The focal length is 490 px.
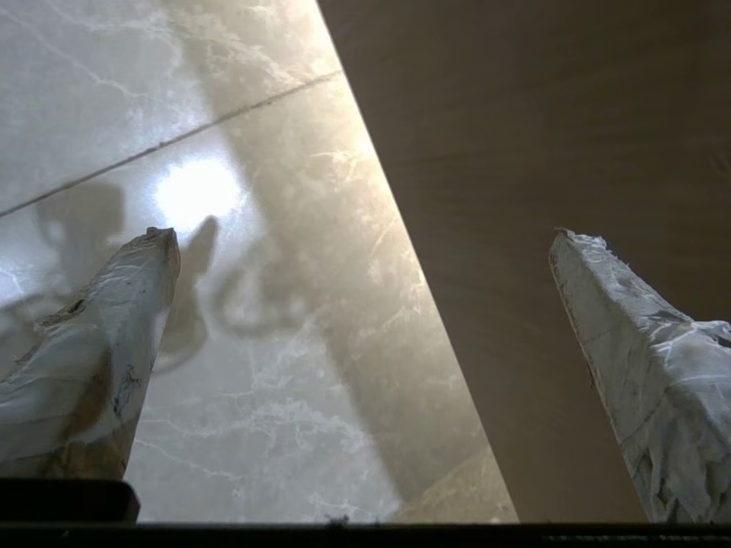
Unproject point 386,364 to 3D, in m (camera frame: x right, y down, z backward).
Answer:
(0.025, 0.116, -0.627)

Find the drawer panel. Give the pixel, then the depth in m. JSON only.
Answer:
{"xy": [562, 137], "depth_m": 0.228}

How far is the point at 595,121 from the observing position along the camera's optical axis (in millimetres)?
210

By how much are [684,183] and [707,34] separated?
52 mm

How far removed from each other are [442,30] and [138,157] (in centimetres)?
35.5

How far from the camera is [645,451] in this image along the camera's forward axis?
0.083m

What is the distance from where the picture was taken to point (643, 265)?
0.737 ft

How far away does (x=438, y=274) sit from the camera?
0.388 metres

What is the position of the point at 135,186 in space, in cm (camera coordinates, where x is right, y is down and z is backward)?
(-23.7, -9.0, -48.5)

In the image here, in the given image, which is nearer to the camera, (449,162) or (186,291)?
(449,162)

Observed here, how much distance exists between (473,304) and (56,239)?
1.316ft

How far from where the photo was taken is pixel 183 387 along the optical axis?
1.735 feet

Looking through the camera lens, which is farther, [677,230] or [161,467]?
[161,467]

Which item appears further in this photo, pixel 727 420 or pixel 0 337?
pixel 0 337

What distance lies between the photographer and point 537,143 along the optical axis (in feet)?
0.794

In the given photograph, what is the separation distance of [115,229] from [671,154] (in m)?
0.471

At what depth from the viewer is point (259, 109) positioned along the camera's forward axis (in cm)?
52.5

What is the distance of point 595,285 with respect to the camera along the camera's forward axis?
0.328ft
